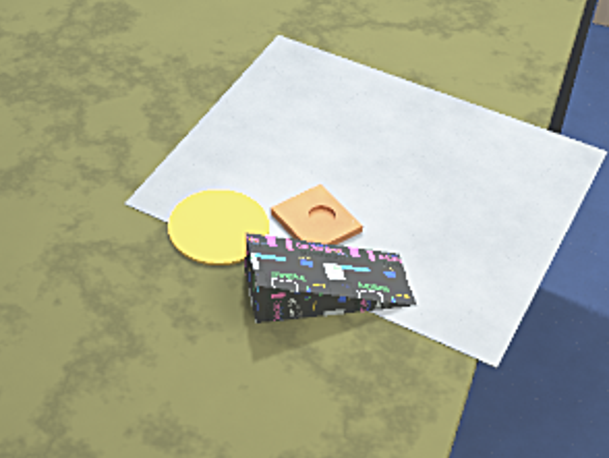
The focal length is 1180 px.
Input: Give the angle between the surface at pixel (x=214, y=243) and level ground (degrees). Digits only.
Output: 0
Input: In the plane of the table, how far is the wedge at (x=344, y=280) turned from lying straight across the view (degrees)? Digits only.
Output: 11
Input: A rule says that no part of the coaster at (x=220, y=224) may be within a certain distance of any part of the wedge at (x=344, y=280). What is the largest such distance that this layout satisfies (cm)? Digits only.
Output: 1
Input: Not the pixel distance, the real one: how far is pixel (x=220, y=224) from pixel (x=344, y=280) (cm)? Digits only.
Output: 15
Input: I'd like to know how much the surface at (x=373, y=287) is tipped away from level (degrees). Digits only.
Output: 19
